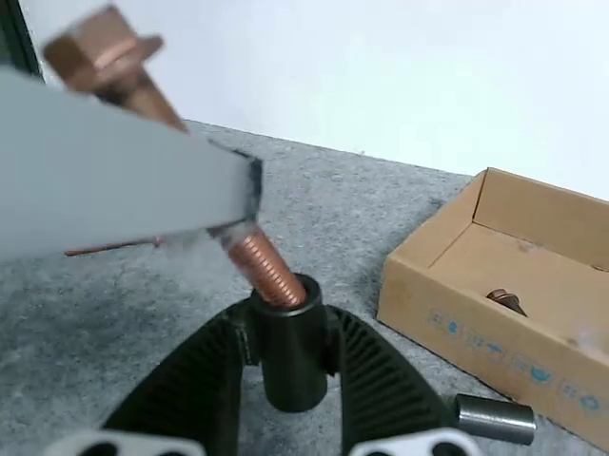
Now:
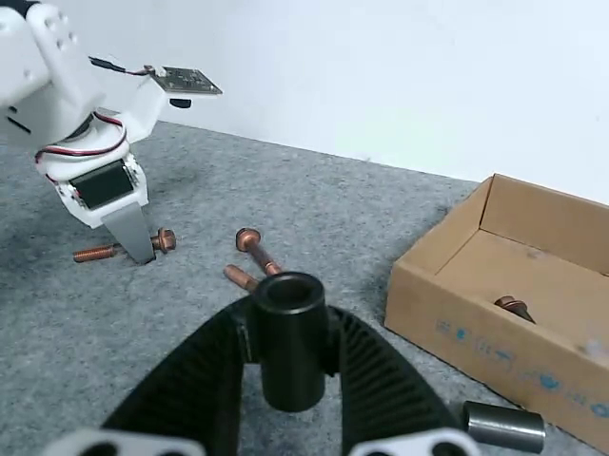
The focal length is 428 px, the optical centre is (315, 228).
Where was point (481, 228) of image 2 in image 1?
[474, 221]
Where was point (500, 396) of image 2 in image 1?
[492, 389]
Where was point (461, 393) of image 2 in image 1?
[453, 386]
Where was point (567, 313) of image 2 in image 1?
[559, 307]
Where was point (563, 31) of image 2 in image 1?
[558, 24]
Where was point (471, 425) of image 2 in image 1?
[462, 417]
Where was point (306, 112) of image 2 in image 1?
[300, 105]
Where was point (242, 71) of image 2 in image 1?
[235, 63]
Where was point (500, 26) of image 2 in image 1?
[495, 18]
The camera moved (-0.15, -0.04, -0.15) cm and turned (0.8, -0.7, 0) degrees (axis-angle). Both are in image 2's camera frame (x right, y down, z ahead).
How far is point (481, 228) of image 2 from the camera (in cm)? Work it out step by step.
Match in image 1: (474, 221)
Lens distortion: small
Corrected for the turn = (474, 221) rotated by (-0.8, 0.7, 0) degrees = (480, 227)
Disparity in x = 480 - 481 = -1 px, too small to triangulate
Depth: about 36.0 cm
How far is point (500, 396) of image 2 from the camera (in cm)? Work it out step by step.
Match in image 1: (492, 389)
Lens distortion: small
Corrected for the turn = (492, 389) rotated by (-0.8, 0.7, 0) degrees = (499, 397)
Disparity in x = 499 - 500 = -1 px, too small to triangulate
Depth: about 23.1 cm
